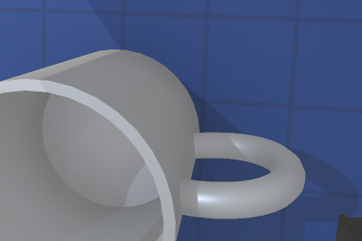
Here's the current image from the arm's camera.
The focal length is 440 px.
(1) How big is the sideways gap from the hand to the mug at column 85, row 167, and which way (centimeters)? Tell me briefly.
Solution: Something like 3 centimetres to the left.
